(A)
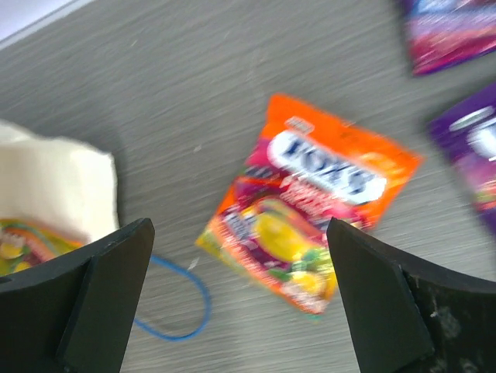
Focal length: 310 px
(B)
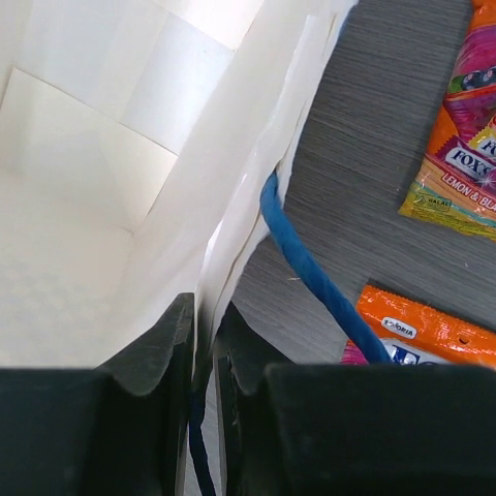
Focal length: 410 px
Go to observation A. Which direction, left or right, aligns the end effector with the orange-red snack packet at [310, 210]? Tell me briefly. Hmm, right.
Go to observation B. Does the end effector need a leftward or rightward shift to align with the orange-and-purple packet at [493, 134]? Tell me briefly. The orange-and-purple packet at [493, 134]? right.
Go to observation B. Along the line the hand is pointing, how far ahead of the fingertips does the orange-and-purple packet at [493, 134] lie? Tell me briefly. Around 13.2 centimeters forward.
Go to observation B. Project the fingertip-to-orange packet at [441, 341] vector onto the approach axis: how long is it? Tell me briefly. 4.7 centimeters or so.
